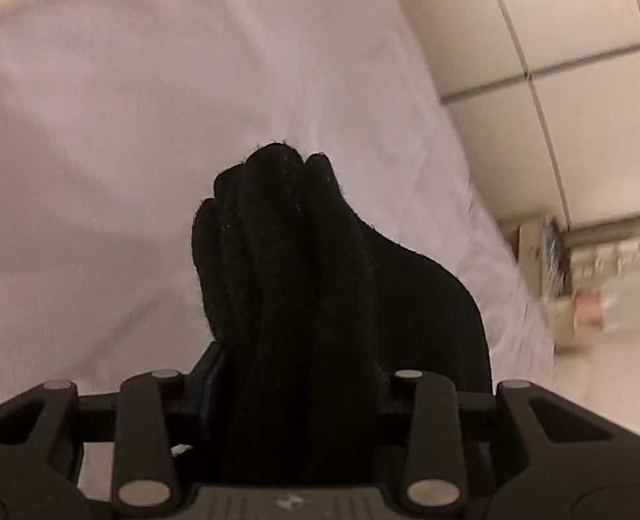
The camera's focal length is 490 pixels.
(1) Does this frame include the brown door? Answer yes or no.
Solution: No.
(2) From the camera, how far is the white bed at (36, 179)? Round it.
Solution: 0.35 meters.
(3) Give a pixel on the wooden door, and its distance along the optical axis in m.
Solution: This photo doesn't show any wooden door.
